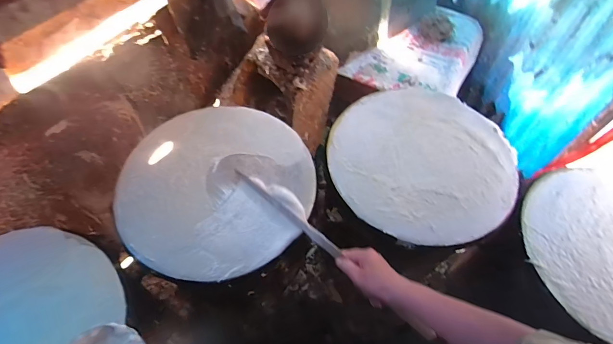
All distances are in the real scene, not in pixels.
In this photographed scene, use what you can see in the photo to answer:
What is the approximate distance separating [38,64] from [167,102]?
0.311 m

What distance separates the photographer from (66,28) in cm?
69.9

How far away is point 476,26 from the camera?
115.2cm

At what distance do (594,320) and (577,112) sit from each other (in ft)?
2.972

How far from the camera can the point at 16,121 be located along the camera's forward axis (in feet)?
2.324

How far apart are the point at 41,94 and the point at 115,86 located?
149 millimetres

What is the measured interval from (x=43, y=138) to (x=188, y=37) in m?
0.405

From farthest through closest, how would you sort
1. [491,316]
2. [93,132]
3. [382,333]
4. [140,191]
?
[382,333]
[93,132]
[140,191]
[491,316]

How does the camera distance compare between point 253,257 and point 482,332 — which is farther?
point 253,257

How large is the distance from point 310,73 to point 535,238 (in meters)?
0.620

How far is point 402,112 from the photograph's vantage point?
2.520 feet

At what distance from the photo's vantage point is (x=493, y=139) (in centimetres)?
72.5

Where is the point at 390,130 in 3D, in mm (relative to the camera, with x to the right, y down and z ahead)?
(180, -89, 730)

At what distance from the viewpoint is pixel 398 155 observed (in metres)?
0.697

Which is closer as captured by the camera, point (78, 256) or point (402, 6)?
point (78, 256)

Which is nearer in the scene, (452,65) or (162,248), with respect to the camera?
(162,248)

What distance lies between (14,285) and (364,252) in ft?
1.854

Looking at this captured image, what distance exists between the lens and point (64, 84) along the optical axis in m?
0.744

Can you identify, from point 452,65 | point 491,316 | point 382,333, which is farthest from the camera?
point 382,333

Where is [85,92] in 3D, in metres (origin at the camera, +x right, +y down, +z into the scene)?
(-0.507, -0.182, 0.787)

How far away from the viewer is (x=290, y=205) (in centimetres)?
61.1

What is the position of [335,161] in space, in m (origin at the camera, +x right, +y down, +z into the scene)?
(0.060, -0.022, 0.701)

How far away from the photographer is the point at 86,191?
929 mm
